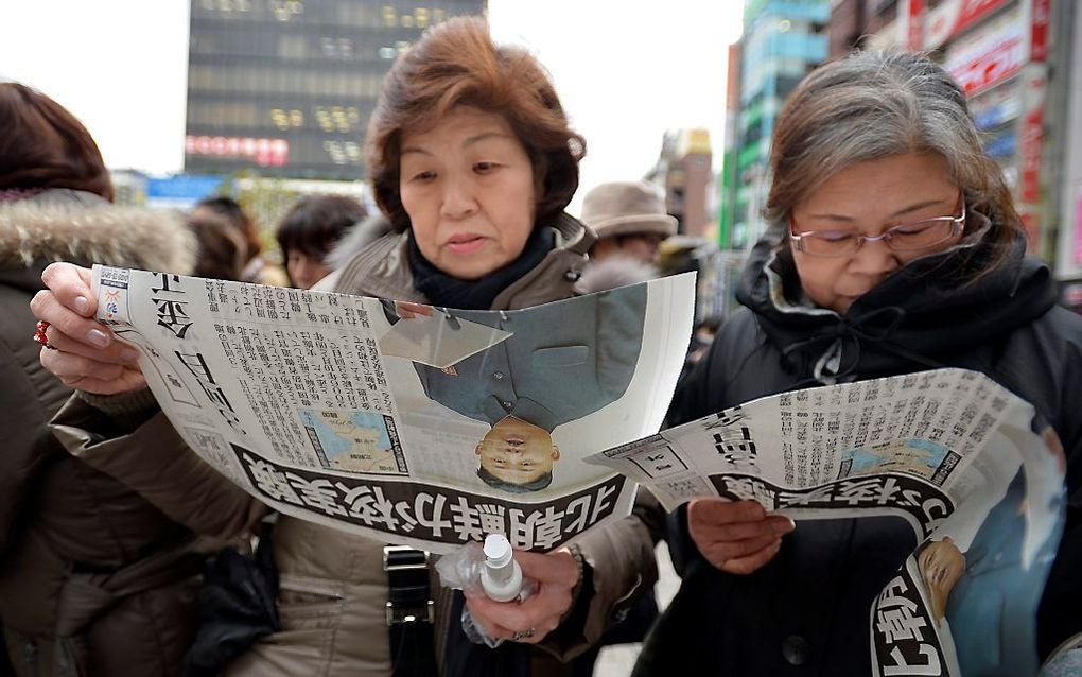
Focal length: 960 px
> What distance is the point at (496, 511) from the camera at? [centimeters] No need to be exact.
I'd say 76 centimeters.
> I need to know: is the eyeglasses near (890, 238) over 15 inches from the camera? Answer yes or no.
Yes
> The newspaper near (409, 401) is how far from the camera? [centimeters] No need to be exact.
About 73 centimeters.
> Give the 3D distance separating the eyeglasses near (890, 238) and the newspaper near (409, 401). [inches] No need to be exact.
I get 17 inches.
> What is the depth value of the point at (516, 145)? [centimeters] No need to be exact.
About 98 centimeters from the camera.
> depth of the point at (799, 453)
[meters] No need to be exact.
About 0.70 meters from the camera.
